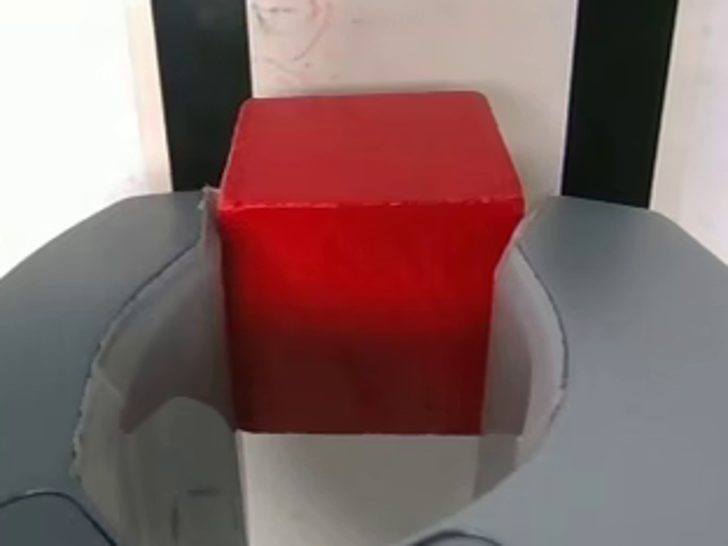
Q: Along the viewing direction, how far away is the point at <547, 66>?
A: Maybe 18.1cm.
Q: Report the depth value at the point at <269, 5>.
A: Depth: 17.1cm.
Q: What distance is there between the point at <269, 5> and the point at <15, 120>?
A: About 5.6cm apart.
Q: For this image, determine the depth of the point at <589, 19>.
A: Around 17.7cm.
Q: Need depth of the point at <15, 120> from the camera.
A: Somewhere near 17.7cm.
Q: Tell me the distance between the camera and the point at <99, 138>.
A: The camera is 18.0cm from the point at <99, 138>.
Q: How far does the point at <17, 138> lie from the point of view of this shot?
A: It's roughly 17.9cm from the lens.
